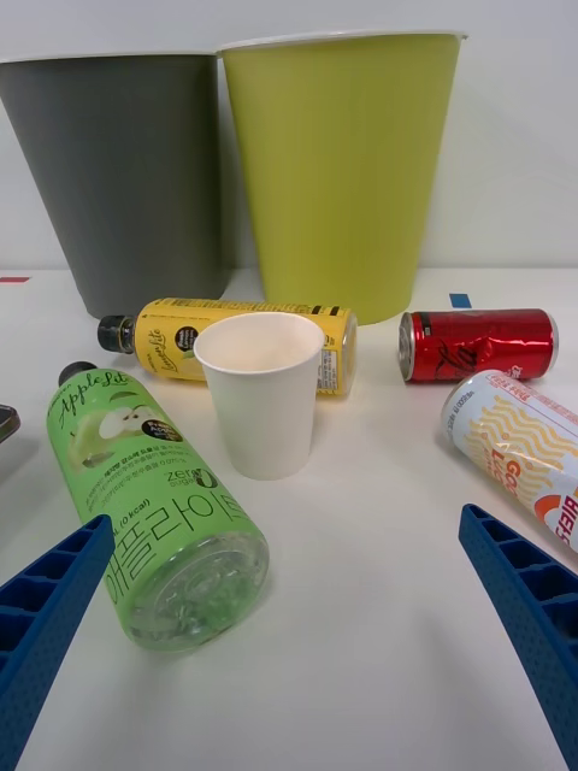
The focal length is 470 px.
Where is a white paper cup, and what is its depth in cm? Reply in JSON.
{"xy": [264, 383], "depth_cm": 23.5}
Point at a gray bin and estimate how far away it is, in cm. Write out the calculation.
Position in the image: (129, 175)
Edge pixels: (39, 189), (218, 181)
Span in the image = √((218 − 39)² + (189 − 181)²) = 179 px
Actual span ≈ 16.4 cm
Depth = focal length × actual span / span in the image = 470 × 16.4 / 179 = 43.1 cm
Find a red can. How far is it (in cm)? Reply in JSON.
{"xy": [444, 343], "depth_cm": 33.5}
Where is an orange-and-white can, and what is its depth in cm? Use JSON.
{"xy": [535, 448], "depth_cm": 23.1}
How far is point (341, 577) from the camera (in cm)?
22.6
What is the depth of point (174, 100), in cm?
38.0
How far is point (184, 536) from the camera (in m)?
0.173
